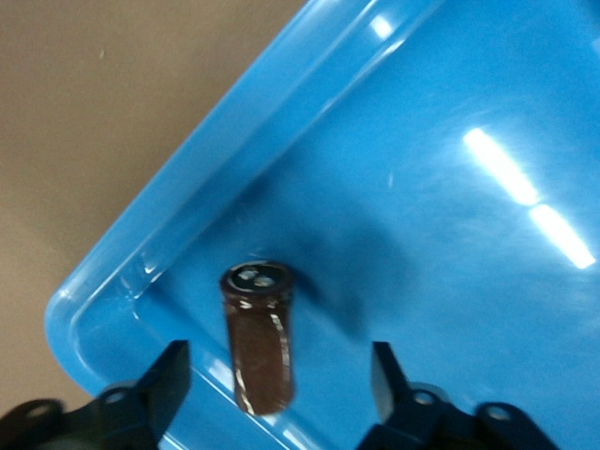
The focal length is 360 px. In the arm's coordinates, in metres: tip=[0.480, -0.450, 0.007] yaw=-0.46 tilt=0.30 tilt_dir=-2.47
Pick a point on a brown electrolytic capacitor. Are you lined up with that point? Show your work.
Brown electrolytic capacitor: pixel (259, 346)
Going straight down, the gripper lands at: (280, 366)
Gap right in the picture ≈ -0.005 m
Gap up in the picture ≈ 0.022 m
Picture right, in the arm's axes = (cos(yaw), sin(yaw)) = (cos(-0.46), sin(-0.46)) = (0.896, -0.444)
Picture up, in the arm's axes = (-sin(yaw), cos(yaw)) = (0.444, 0.896)
Move = gap right · picture right + gap up · picture up = -0.005 · (0.896, -0.444) + 0.022 · (0.444, 0.896) = (0.005, 0.022) m
New position = tip + move = (0.480, -0.450) + (0.005, 0.022) = (0.485, -0.428) m
Length of the move = √(0.005² + 0.022²) = 0.023 m
Lined up (within 0.02 m)? 0.023 ≥ 0.02, so no
